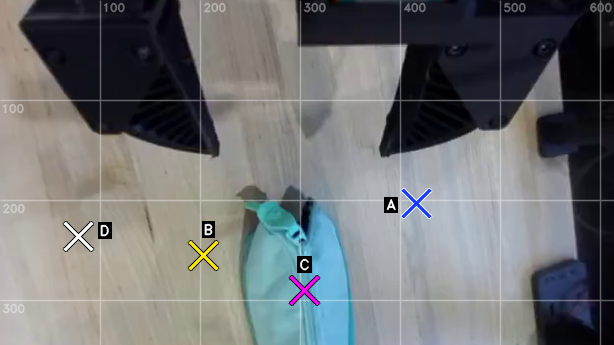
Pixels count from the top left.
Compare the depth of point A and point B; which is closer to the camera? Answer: Point B.
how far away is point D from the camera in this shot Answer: 11.0 inches.
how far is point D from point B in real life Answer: 3.9 inches.
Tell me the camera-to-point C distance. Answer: 9.8 inches.
